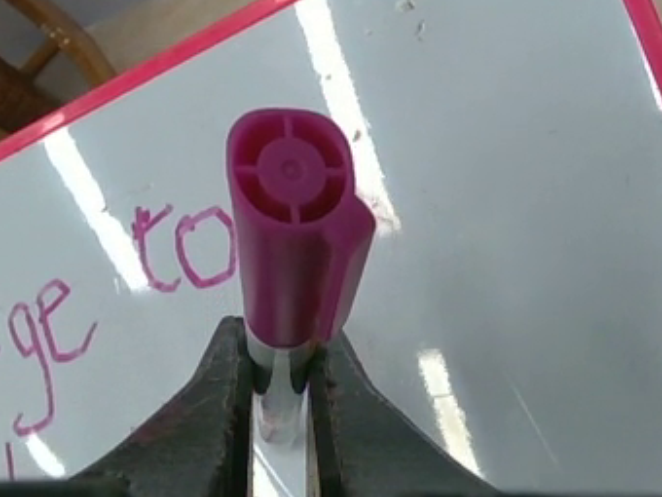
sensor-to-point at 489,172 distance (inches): 7.5
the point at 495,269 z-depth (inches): 7.6
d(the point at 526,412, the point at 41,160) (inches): 6.5
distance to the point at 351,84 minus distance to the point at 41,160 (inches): -1.6
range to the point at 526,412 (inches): 7.6
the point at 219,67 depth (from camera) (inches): 8.5
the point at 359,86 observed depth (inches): 7.9
